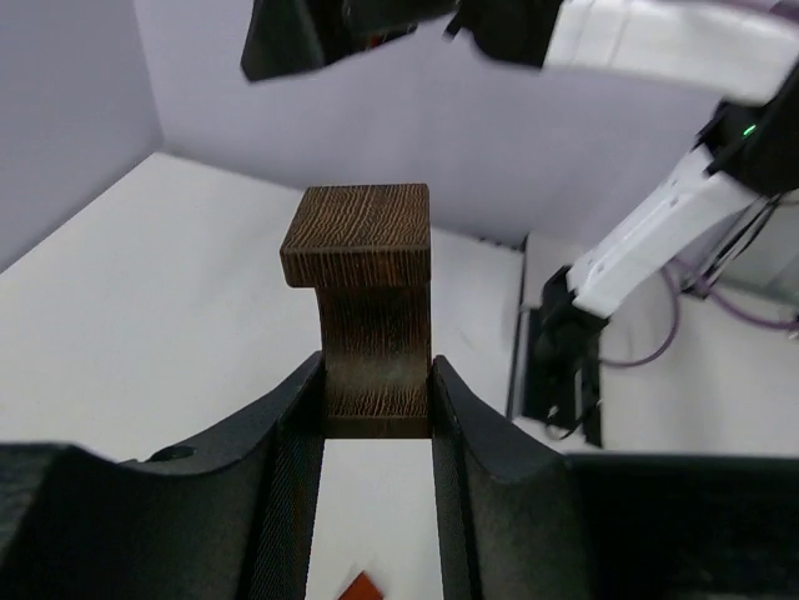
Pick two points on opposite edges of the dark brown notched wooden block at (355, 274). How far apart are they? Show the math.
Real size ≈ 6.5 cm
Edge pixels: (355, 186), (355, 438)
Size in pixels = 438 - 186 = 252 px
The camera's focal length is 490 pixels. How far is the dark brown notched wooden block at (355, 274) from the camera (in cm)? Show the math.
Distance from the camera = focal length · real size / size in pixels = 490 · 6.5 / 252 = 12.6 cm
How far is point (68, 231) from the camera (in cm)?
71.6
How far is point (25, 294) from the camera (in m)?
0.630
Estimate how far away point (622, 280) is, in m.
0.525
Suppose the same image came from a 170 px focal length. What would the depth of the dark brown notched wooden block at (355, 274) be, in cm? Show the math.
Distance from the camera = focal length · real size / size in pixels = 170 · 6.5 / 252 = 4.4 cm
